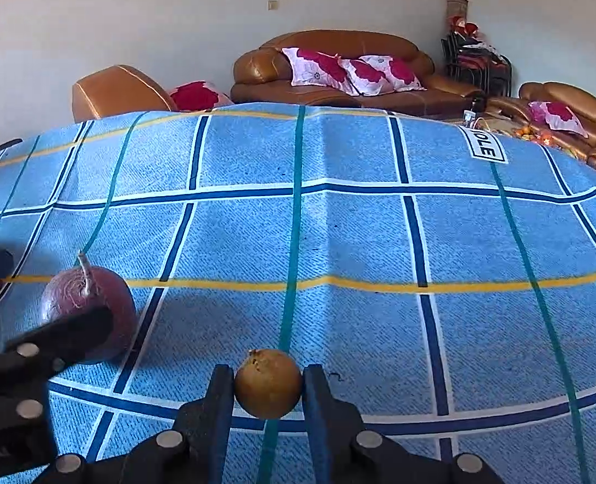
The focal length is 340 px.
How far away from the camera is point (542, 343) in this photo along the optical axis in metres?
0.143

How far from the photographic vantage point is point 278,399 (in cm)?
10.2

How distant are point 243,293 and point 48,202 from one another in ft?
0.748

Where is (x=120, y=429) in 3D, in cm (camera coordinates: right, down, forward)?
(-7.9, 8.2, 11.8)

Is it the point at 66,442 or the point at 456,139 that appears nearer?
the point at 66,442

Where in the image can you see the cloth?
(371, 239)

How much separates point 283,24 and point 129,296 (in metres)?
2.867

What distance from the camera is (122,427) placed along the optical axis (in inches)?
4.68

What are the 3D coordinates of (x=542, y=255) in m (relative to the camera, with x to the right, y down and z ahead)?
(0.165, 0.003, 0.183)

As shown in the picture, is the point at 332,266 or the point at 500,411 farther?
the point at 332,266

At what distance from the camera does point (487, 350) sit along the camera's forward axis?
146 mm

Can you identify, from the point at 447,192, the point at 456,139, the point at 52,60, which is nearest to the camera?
the point at 447,192

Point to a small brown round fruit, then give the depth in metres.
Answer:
(268, 382), 0.104 metres

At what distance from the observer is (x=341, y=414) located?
3.33 inches

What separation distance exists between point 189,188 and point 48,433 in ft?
0.670

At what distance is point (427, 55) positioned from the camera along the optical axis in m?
2.938

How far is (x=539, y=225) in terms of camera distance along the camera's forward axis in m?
0.199

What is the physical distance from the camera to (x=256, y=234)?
21.5cm

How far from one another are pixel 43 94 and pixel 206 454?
253.8cm
